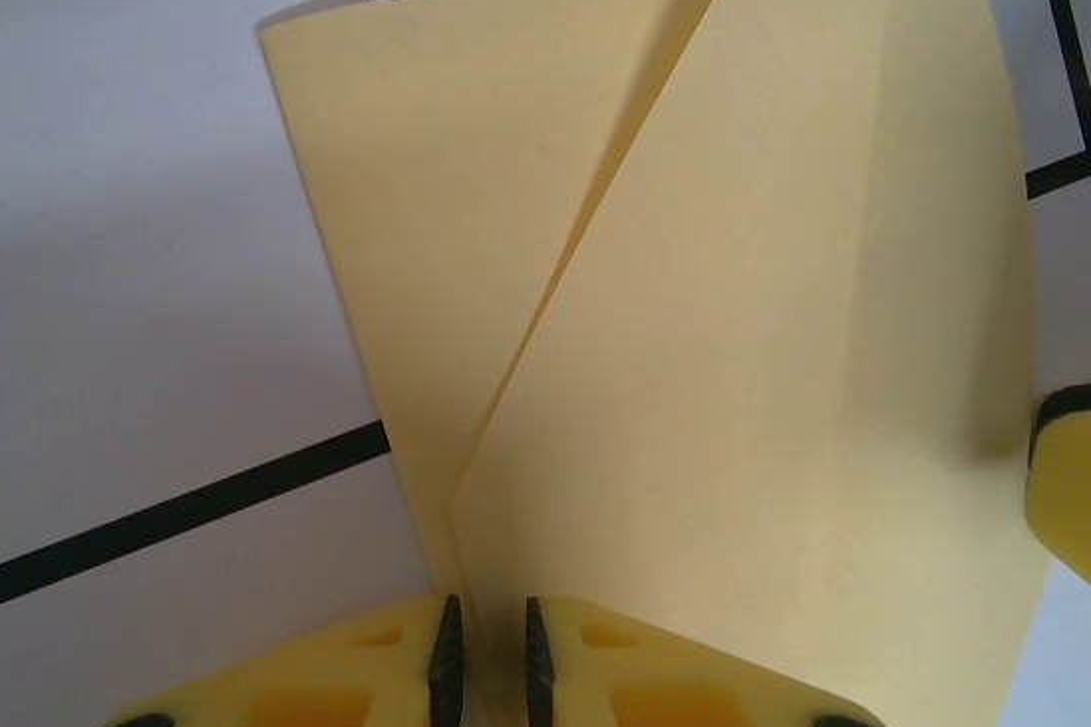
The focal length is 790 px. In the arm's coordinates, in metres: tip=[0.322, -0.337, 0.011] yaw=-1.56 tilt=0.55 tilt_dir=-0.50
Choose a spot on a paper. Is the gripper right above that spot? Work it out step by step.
Paper: at (746, 320)
Spot straight below the gripper: (493, 629)
Error right in the image ≈ 0.034 m
Error up in the image ≈ 0.038 m
Image right, in the arm's axes = (cos(yaw), sin(yaw)) = (cos(-1.56), sin(-1.56)) = (0.011, -1.000)
Image up, in the arm's axes = (-sin(yaw), cos(yaw)) = (1.000, 0.011)
Move = error right × image right + error up × image up = 0.034 × (0.011, -1.000) + 0.038 × (1.000, 0.011) = (0.038, -0.034) m
Goal = tip + move = (0.322, -0.337) + (0.038, -0.034) = (0.360, -0.371) m
Distance to move = √(0.038² + (-0.034)²) = 0.051 m
Lined up (within 0.02 m)? 0.051 ≥ 0.02, so no
